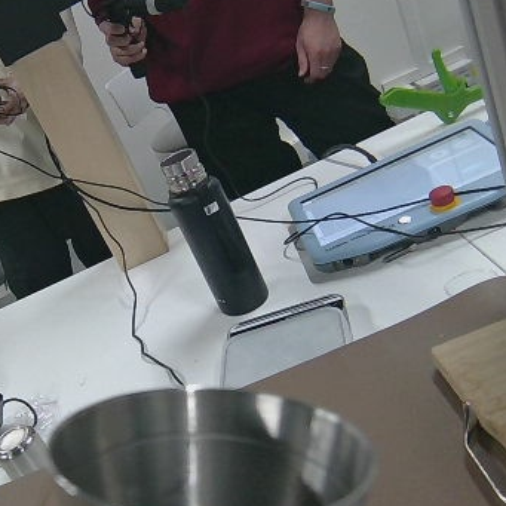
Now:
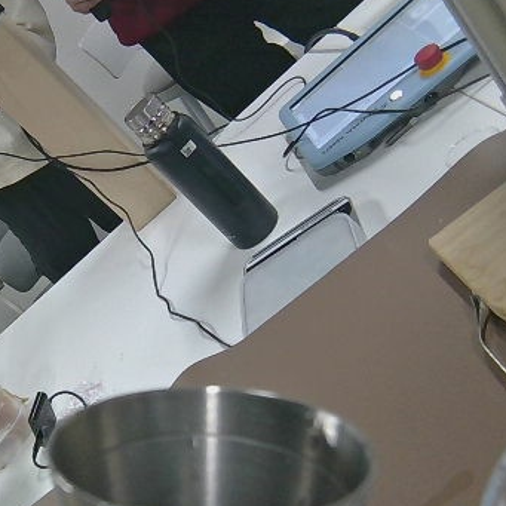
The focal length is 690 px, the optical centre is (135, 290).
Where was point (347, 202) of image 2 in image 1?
[340, 300]
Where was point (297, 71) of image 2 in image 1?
[310, 173]
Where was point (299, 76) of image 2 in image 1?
[311, 177]
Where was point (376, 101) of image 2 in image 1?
[385, 219]
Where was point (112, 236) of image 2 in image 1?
[96, 268]
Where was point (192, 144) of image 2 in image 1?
[215, 205]
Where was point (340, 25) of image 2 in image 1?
[360, 145]
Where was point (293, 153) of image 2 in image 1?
[293, 243]
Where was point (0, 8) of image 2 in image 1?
[64, 29]
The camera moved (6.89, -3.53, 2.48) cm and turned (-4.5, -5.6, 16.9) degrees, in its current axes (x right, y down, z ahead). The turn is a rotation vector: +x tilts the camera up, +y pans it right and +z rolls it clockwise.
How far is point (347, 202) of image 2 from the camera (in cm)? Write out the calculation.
Match in image 1: (340, 300)
Lens distortion: small
Without the rotation = (340, 300) rotated by (4.5, 5.6, -16.9) degrees = (402, 173)
Disparity in x = 402 - 347 = 55 px
Pixels from centre = 402 - 135 = 267 px
Depth = (focal length * move right - pixels from centre * move ahead) / disparity = (690 * 6.89 - 267 * 2.48) / 55 = (4754.1 - 662.16) / 55 = 4091.94 / 55 = 74.4 cm
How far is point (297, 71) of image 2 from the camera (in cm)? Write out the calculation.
Match in image 1: (310, 173)
Lens distortion: small
Without the rotation = (310, 173) rotated by (4.5, 5.6, -16.9) degrees = (335, 54)
Disparity in x = 335 - 297 = 38 px
Pixels from centre = 335 - 135 = 200 px
Depth = (focal length * move right - pixels from centre * move ahead) / disparity = (690 * 6.89 - 200 * 2.48) / 38 = (4754.1 - 496) / 38 = 4258.1 / 38 = 112.1 cm
